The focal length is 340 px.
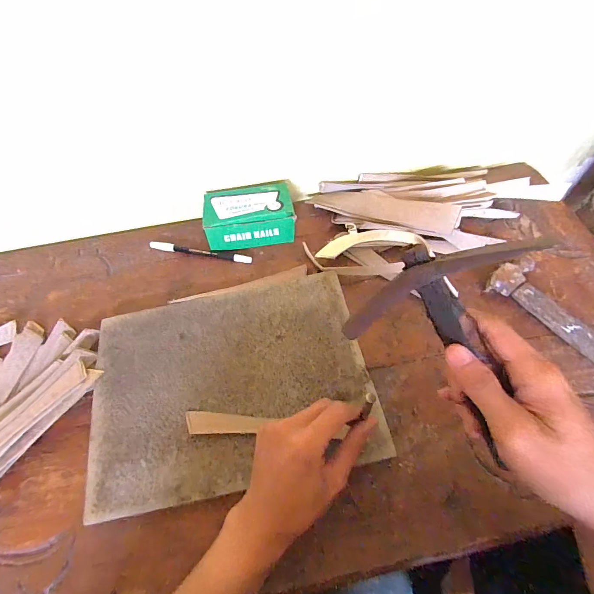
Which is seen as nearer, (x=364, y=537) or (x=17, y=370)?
(x=364, y=537)

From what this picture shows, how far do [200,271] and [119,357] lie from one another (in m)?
0.149

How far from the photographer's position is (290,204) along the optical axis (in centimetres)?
45.0

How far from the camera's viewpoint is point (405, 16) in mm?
569

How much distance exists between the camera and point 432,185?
0.494 m

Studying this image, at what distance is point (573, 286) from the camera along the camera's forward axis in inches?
17.44

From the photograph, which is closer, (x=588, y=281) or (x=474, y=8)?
(x=588, y=281)

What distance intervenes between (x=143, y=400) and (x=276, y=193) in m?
0.305

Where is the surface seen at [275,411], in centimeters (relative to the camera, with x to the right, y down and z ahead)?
(-2.3, 11.8, 35.3)

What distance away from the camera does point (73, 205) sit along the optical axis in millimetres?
1160

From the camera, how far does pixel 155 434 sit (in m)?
0.343

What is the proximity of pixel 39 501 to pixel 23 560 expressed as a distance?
0.046m

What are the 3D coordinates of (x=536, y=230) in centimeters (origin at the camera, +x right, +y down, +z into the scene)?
(33.4, -9.3, 48.6)

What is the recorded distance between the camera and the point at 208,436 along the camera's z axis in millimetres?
339

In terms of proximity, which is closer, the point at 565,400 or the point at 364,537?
the point at 565,400

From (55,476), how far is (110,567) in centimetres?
10.4

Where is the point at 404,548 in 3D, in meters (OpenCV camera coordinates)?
(0.095, 0.224, 0.309)

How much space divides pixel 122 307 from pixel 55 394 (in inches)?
4.99

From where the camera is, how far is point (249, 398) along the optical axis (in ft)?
1.180

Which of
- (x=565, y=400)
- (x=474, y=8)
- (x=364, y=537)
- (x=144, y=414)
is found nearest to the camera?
(x=565, y=400)

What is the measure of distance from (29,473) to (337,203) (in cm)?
48.3

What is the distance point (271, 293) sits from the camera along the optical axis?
1.392 feet

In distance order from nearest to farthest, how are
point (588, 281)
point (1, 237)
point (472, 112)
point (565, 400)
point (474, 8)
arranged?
point (565, 400), point (588, 281), point (474, 8), point (472, 112), point (1, 237)
